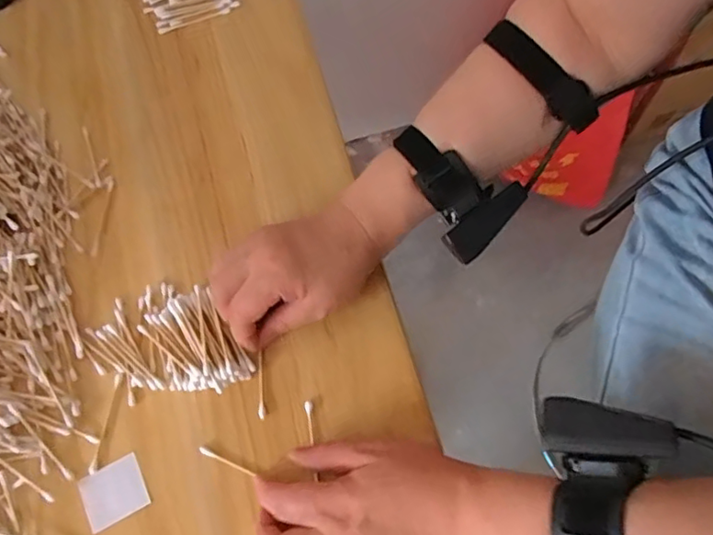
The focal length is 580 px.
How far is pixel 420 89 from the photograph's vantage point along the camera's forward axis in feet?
3.483

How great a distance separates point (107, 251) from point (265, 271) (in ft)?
0.566

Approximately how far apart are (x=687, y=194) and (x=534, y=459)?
22.38 inches

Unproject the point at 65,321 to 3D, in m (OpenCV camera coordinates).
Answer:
(-0.228, 0.042, 0.459)

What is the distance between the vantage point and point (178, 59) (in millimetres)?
564

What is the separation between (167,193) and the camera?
1.662 feet

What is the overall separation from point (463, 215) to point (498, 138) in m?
0.063

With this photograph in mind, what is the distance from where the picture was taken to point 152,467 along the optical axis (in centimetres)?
42.2

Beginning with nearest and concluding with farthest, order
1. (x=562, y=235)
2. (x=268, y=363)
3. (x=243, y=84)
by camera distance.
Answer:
(x=268, y=363), (x=243, y=84), (x=562, y=235)

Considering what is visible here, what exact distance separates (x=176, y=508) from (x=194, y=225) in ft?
0.726

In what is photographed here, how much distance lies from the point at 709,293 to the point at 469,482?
7.72 inches

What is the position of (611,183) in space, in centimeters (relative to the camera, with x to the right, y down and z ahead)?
(43.2, -14.3, 98.5)

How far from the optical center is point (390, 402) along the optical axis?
0.426 m

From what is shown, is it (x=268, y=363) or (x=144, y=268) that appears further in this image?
(x=144, y=268)

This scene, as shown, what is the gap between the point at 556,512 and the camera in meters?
0.308

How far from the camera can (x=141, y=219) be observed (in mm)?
498

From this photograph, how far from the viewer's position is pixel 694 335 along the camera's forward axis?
1.248 ft

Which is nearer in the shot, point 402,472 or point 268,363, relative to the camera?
point 402,472

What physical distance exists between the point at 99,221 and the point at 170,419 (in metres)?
0.187

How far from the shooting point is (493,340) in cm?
97.2

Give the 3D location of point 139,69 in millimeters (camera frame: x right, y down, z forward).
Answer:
(-210, -191, 562)

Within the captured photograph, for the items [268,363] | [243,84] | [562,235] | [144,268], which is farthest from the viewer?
[562,235]

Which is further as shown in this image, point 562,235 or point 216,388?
point 562,235
